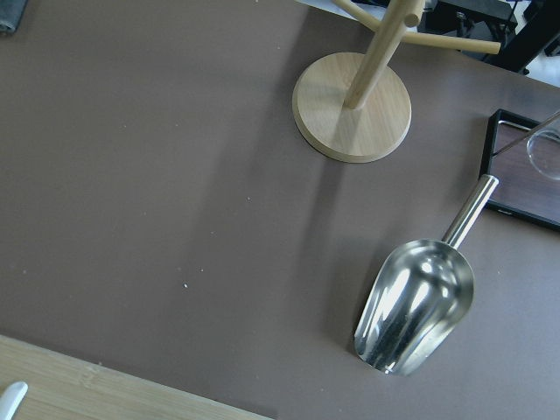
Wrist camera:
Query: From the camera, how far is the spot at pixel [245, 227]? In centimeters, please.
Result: 45.7 centimeters
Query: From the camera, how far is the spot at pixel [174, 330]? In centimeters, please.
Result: 42.0 centimeters
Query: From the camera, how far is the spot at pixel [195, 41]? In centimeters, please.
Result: 51.9 centimeters
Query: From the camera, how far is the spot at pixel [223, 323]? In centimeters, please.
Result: 42.6 centimeters
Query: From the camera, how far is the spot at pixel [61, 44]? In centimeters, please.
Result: 50.0 centimeters
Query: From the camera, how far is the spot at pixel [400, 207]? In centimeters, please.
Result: 48.1 centimeters
